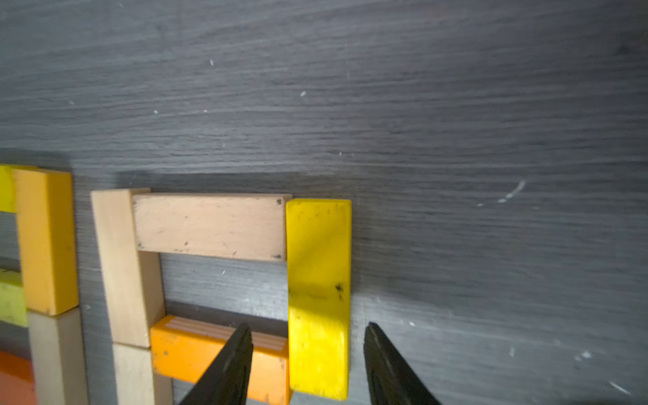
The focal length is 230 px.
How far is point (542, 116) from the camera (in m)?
0.089
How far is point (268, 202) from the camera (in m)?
0.105
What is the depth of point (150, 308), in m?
0.135
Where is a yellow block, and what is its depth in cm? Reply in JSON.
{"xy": [318, 220], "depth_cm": 9.8}
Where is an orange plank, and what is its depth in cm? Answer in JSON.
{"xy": [187, 342], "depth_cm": 12.8}
